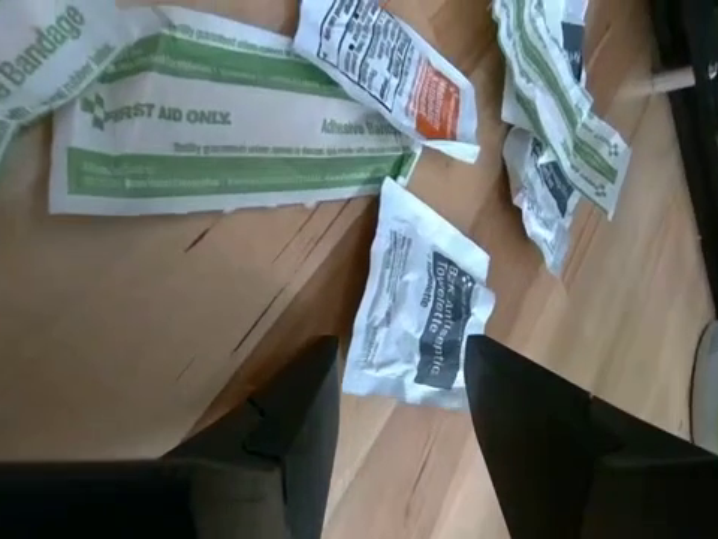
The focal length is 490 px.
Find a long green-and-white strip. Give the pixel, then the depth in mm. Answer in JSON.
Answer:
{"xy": [220, 128], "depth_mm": 89}

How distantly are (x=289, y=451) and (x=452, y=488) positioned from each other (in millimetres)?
103

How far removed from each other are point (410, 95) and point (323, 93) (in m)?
0.026

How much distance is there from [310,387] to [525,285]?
0.116 metres

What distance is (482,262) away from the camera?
14.8 cm

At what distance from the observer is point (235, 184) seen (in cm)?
9.3

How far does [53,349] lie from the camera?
0.075 meters

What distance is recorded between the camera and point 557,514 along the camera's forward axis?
6.6 centimetres

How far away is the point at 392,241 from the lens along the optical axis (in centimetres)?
11.9

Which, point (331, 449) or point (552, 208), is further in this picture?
point (552, 208)

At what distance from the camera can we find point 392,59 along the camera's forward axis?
0.115 metres

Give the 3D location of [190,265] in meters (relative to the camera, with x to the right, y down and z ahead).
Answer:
(-0.031, -0.001, 0.090)

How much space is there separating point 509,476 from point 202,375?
5.8 centimetres

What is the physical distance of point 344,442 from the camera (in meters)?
0.117

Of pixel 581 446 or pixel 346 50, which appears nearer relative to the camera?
pixel 581 446

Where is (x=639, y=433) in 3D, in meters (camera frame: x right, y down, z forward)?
(0.036, 0.021, 0.062)

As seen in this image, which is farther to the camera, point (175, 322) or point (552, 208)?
point (552, 208)

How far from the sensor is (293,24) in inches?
3.98
